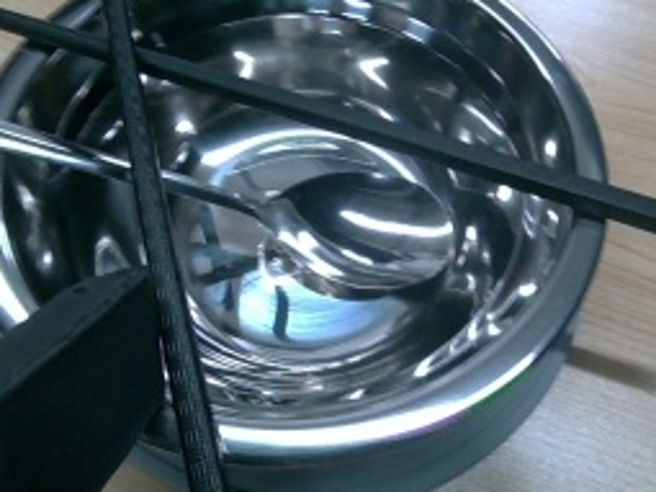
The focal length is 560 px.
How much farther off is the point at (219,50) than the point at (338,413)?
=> 2.6 in
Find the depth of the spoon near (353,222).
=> 5.9 in
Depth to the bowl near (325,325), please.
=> 5.9 in
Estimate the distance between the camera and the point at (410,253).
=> 5.8 in
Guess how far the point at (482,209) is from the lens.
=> 5.8 in
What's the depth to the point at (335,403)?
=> 4.0 in
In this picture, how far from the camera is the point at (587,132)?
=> 4.9 in
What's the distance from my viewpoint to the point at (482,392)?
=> 3.9 in
